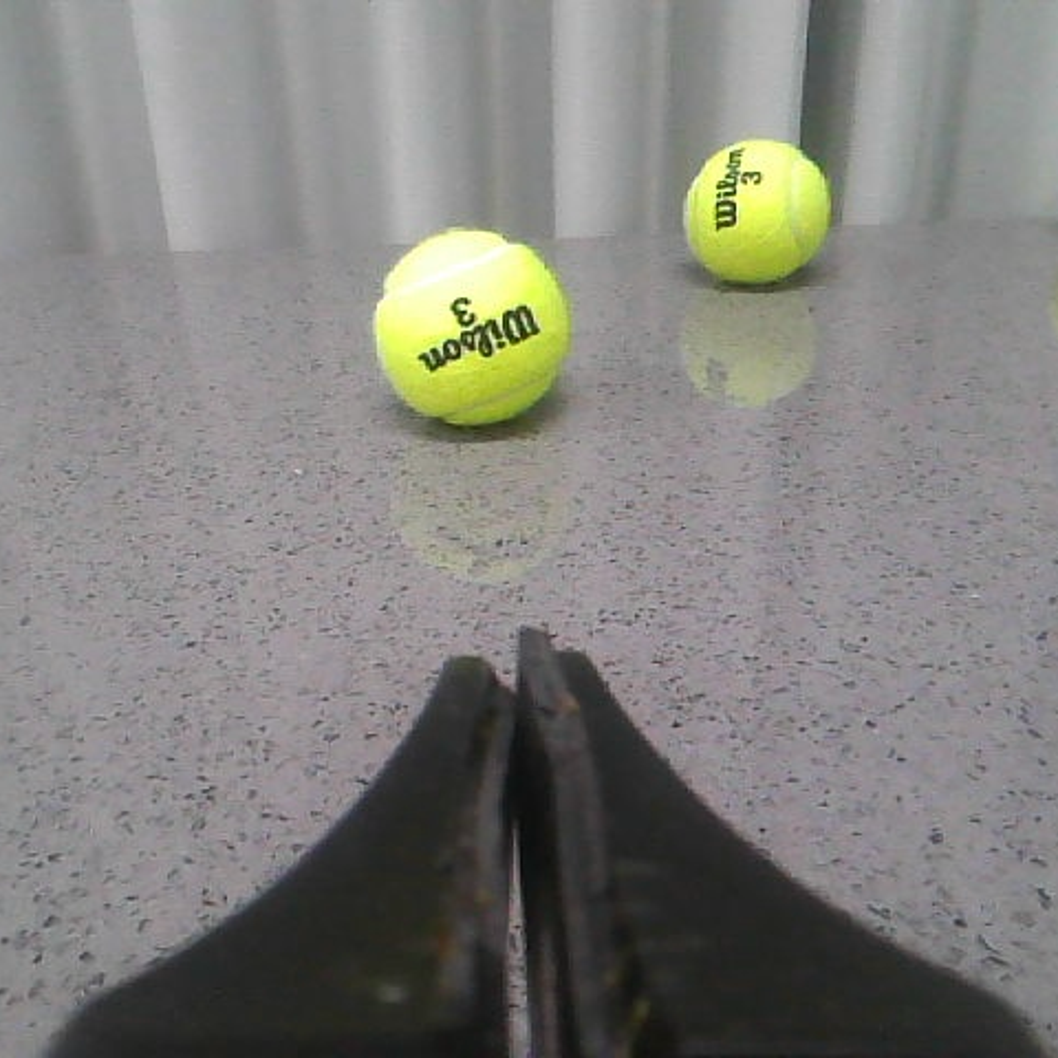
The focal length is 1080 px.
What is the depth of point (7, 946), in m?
0.19
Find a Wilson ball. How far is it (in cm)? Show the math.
Pixel: (470, 327)
Endpoints: (444, 422), (500, 236)
Apparent span = √((500 - 444)² + (422 - 236)²) = 194 px
Real span ≈ 6.6 cm
Distance from the camera = focal length · real span / apparent span = 1080 · 6.6 / 194 = 36.7 cm
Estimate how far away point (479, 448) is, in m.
0.37
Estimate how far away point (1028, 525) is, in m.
0.31
